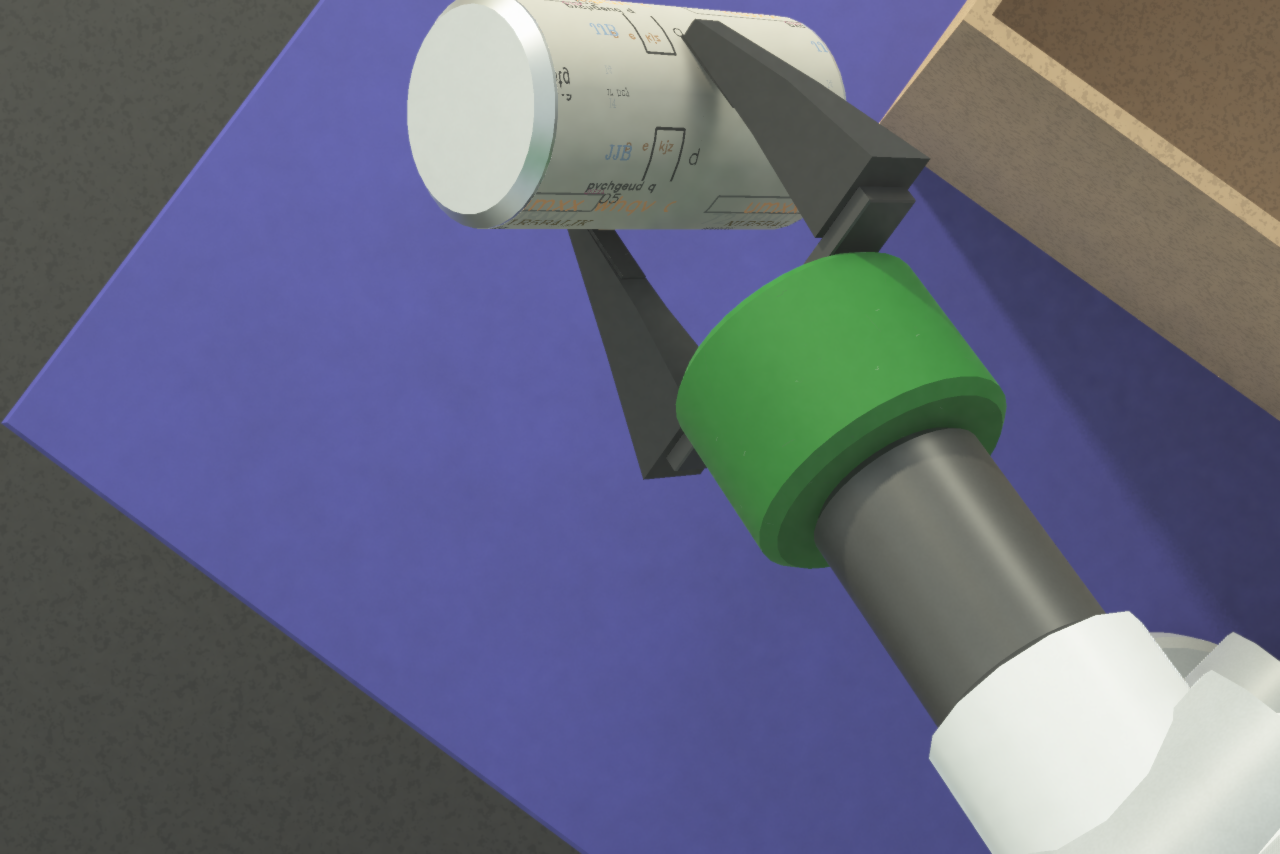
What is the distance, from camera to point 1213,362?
35.94 inches

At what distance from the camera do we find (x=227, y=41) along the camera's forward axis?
1.725 meters

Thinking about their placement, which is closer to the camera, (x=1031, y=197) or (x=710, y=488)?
(x=1031, y=197)

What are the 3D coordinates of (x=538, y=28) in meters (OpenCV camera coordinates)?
(-0.027, -0.107, 0.610)

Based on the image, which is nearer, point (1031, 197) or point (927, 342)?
point (927, 342)

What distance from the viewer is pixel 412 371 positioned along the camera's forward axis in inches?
36.33

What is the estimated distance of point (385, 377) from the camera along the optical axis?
3.027 feet

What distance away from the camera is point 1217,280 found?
79.5 cm

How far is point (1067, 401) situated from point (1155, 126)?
11.9 cm

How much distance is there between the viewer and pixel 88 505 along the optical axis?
171.3cm

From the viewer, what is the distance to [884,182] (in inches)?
23.48

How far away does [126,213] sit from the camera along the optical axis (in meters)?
1.720

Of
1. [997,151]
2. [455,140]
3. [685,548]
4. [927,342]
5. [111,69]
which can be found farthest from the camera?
[111,69]

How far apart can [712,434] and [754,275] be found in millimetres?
337

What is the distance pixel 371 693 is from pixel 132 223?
88.6 cm

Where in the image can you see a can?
[594,118]

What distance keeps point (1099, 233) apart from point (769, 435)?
0.307 meters

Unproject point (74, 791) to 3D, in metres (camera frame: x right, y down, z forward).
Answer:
(-0.426, 0.275, 1.707)
